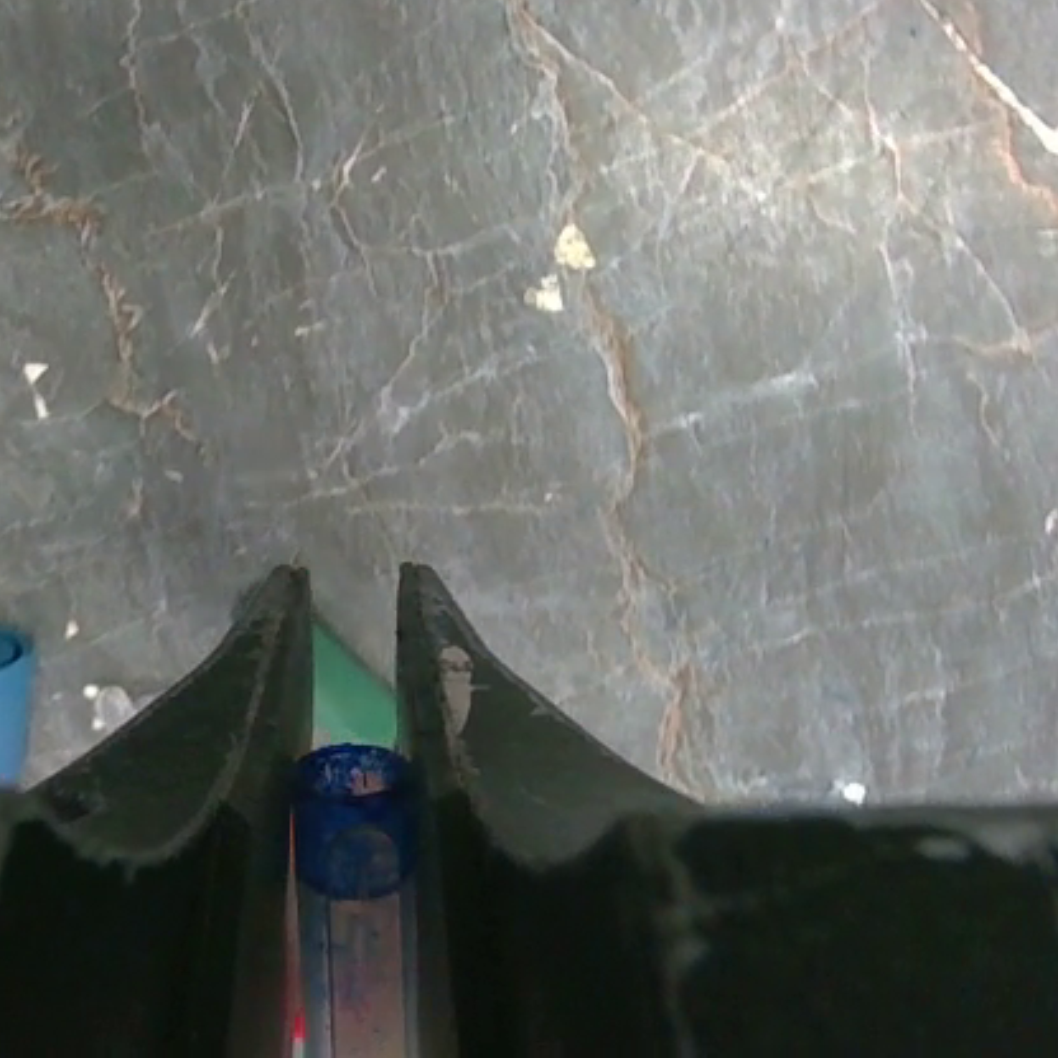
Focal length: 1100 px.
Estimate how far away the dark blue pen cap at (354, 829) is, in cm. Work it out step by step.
Actual size ≈ 1.4 cm
Opposite edges: (354, 743), (354, 899)
Size in the image = 899 − 743 = 156 px
Distance from the camera = focal length × actual size ÷ size in the image = 1100 × 1.4 ÷ 156 = 9.9 cm
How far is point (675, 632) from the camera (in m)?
0.174
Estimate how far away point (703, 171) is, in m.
0.139
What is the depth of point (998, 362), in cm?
14.8
